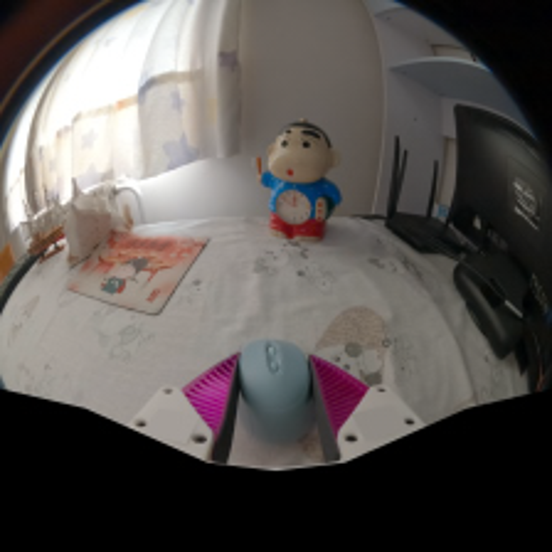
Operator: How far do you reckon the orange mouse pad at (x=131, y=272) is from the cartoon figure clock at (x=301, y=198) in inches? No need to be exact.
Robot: 12 inches
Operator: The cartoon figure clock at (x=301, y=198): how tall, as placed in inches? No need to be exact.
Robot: 8 inches
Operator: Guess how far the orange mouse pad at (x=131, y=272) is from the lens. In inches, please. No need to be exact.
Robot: 12 inches
